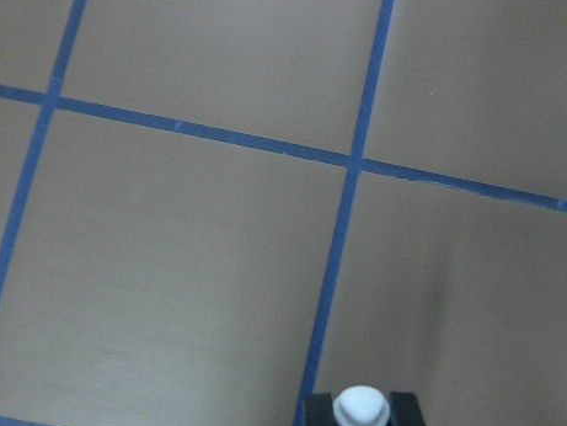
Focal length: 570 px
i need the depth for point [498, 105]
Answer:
45.0 cm
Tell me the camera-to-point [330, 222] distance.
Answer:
43.6 cm
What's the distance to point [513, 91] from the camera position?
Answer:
45.2 cm
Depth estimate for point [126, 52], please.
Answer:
45.7 cm
